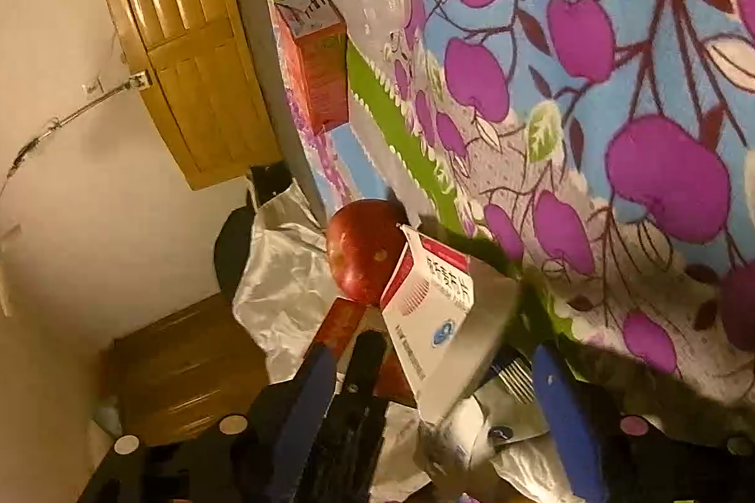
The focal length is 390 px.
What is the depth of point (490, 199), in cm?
11.0
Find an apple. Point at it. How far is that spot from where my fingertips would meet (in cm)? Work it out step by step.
Where the fingertips would meet: pixel (435, 355), depth ≈ 12.9 cm
Apple: pixel (364, 235), depth ≈ 24.1 cm
Forward = object depth − fingertip depth = 24.1 − 12.9 = 11.2 cm
Right of the fingertips ≈ -4.3 cm
Down from the fingertips ≈ -4.4 cm
Total distance = √(forward² + right² + down²) = √(11.2² + (-4.3)² + (-4.4)²) = 12.8 cm
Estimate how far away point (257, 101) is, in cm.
150.8
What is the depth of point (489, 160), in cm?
10.0
